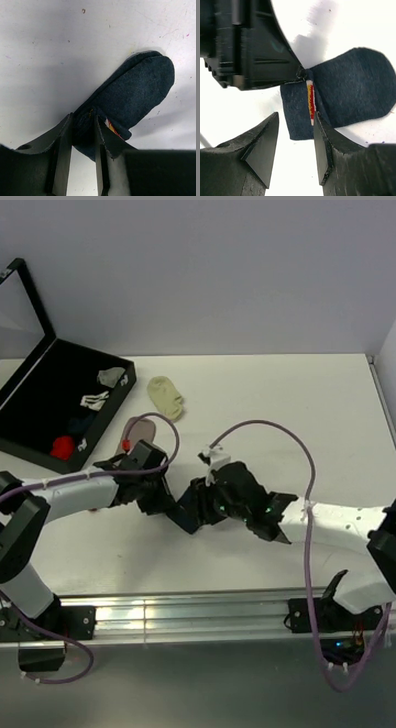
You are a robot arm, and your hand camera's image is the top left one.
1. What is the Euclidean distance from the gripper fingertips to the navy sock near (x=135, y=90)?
~6.4 cm
